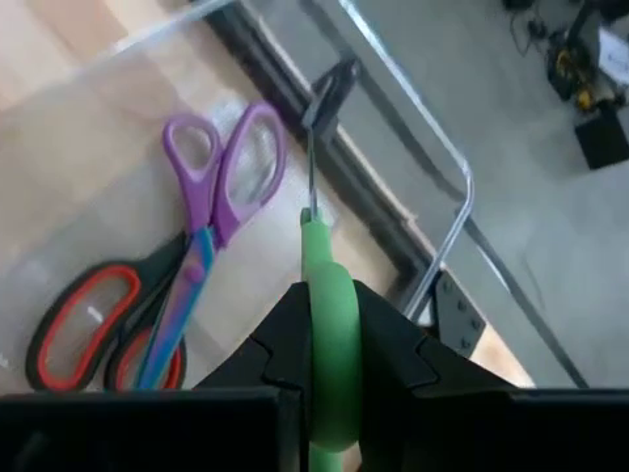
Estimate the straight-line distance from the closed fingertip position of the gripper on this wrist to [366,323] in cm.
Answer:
2.8

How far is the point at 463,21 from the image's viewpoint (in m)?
2.067

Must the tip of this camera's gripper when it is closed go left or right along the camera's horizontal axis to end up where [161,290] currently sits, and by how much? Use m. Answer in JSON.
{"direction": "left", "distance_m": 0.087}

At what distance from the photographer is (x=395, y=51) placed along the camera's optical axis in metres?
1.743

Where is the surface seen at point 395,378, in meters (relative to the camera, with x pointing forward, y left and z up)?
(0.066, -0.012, -0.022)

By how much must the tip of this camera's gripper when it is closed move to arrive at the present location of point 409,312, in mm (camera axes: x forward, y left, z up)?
(200, -62, -37)

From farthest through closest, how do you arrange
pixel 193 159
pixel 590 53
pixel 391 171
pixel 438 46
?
pixel 590 53 → pixel 438 46 → pixel 391 171 → pixel 193 159

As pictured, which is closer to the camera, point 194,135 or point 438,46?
point 194,135

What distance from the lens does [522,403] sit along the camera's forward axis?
0.124ft

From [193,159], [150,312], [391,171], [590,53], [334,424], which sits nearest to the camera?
[334,424]

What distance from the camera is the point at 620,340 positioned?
2361 millimetres

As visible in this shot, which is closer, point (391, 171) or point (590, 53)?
point (391, 171)

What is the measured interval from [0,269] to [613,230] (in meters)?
3.019

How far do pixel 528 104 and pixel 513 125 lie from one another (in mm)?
231

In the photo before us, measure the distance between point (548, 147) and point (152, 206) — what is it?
2.484 meters

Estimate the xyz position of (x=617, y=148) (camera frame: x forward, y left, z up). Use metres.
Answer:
(2.374, -1.650, 0.475)

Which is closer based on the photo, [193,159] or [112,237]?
[112,237]

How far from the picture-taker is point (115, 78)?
9.49 inches

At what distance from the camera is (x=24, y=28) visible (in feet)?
0.716

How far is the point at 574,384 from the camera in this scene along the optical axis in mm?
2042

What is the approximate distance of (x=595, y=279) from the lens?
91.23 inches

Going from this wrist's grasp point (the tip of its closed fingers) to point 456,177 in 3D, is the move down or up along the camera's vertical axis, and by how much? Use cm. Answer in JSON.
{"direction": "up", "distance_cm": 5.1}

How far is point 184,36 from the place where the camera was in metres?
0.271

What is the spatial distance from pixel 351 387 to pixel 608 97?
3162 millimetres

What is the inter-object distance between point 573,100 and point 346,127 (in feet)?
9.227

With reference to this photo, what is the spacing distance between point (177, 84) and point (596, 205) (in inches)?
109.56

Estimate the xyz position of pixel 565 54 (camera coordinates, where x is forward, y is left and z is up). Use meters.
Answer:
(2.444, -1.416, 1.026)
